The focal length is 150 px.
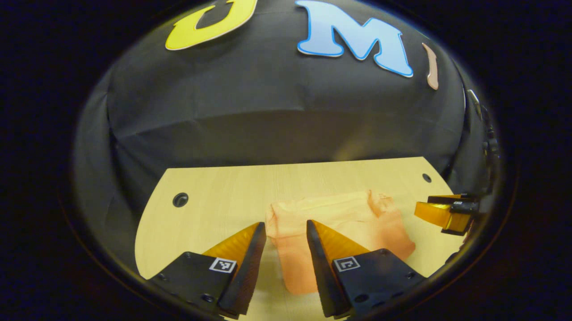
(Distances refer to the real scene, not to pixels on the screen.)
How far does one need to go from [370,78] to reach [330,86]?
161 mm

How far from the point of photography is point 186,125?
38.3 cm

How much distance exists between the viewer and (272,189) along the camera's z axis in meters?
0.43

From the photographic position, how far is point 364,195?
1.303 ft

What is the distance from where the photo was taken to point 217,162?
19.39 inches

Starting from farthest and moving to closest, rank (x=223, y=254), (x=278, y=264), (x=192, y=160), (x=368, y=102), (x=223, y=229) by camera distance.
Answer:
(x=192, y=160)
(x=368, y=102)
(x=223, y=229)
(x=278, y=264)
(x=223, y=254)

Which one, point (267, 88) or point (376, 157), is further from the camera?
point (376, 157)

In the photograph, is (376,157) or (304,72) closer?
(304,72)

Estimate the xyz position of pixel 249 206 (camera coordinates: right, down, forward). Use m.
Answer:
(-0.100, 0.134, 0.374)

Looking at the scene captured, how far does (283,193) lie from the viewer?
418 mm

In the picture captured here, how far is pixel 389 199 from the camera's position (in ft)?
1.19

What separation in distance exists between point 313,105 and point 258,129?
0.19m

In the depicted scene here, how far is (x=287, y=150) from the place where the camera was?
0.49 m

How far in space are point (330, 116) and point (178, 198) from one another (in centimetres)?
59.1

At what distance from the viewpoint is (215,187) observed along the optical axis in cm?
42.5

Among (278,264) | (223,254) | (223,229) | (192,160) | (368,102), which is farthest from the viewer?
(192,160)

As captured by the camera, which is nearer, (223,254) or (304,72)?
(223,254)

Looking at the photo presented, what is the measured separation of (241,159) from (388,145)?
1.990 ft

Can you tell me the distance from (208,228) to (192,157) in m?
0.31

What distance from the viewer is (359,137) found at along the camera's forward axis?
470mm

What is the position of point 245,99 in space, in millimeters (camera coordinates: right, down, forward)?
(-117, -212, 365)

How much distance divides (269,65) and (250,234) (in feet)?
1.44

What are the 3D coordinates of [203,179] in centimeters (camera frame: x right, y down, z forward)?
(-29.4, 6.2, 45.2)
